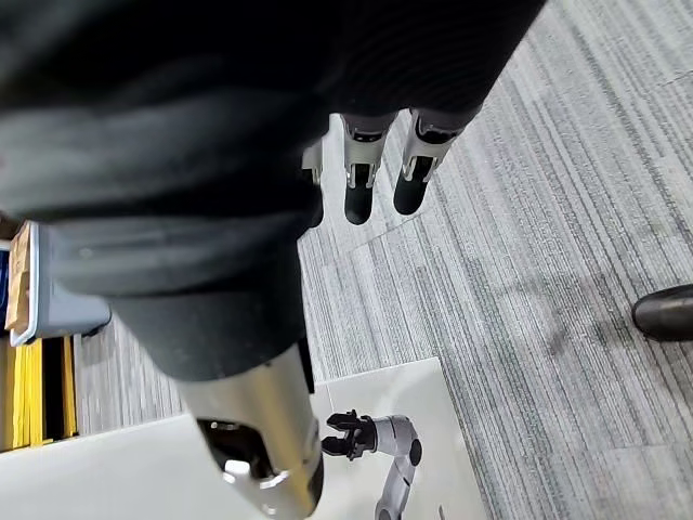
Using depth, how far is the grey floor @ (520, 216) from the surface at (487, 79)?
0.547m

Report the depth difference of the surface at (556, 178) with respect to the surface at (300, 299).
0.448m

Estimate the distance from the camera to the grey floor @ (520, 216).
0.539m

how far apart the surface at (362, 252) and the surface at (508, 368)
0.354m

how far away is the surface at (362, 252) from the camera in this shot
0.721m

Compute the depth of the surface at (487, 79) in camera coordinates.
0.067m

